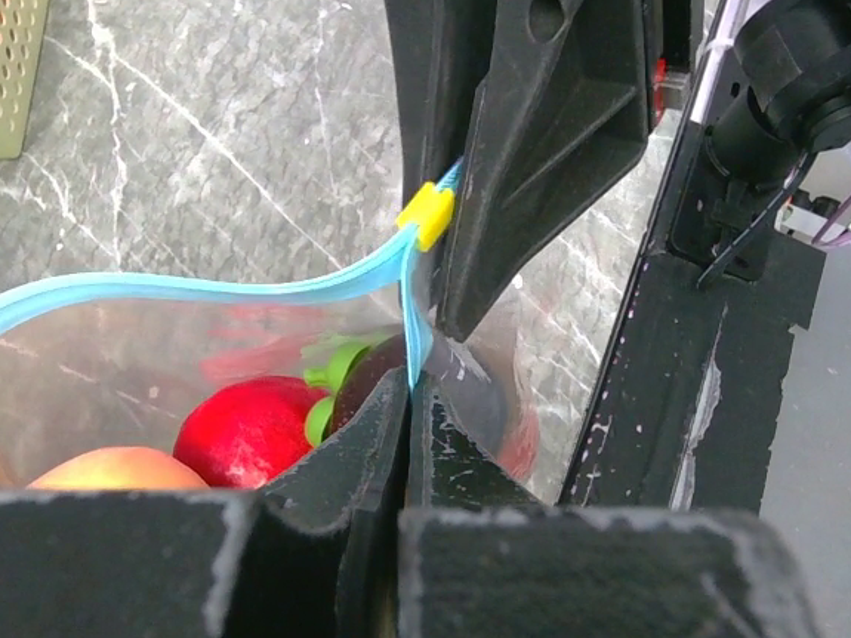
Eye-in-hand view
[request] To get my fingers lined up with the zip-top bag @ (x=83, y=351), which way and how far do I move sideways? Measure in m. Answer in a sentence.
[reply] To line the gripper up with the zip-top bag @ (x=83, y=351), it needs to move 0.22 meters to the left.
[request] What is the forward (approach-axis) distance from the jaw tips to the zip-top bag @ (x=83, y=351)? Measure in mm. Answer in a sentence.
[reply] Projected onto the approach axis, the distance from the fingertips to the zip-top bag @ (x=83, y=351) comes to 148 millimeters.
